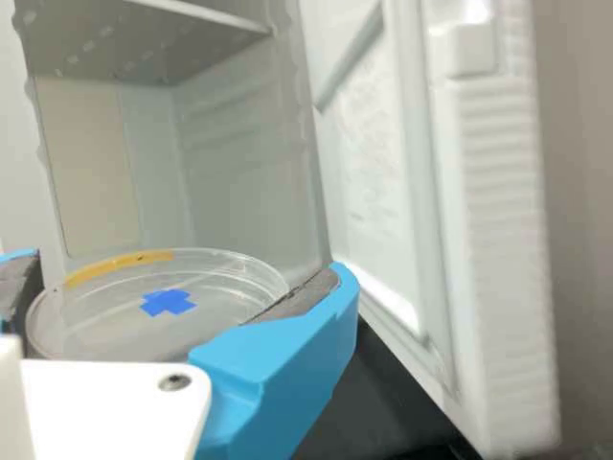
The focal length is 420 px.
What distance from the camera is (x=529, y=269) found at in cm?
17.3

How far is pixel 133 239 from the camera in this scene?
0.599m

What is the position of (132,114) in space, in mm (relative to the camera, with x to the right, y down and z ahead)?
(-251, -163, 595)

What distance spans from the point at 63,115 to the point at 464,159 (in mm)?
536

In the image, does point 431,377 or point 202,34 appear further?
point 202,34

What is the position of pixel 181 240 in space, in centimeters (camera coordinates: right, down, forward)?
(-20.0, 1.6, 64.7)

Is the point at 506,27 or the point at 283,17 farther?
the point at 283,17

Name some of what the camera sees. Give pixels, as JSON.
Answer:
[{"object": "dish", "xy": [225, 309]}]

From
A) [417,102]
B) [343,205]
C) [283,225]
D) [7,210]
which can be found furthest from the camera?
[283,225]

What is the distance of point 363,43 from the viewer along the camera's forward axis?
25.6cm

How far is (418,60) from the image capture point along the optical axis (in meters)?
0.178

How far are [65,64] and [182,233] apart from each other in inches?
10.61

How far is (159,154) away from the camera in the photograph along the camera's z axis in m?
0.623

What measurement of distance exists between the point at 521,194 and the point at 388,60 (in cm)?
10.2

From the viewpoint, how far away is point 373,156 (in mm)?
274

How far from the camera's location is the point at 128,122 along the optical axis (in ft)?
1.946

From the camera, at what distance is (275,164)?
20.27 inches

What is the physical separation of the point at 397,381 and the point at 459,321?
0.171 meters
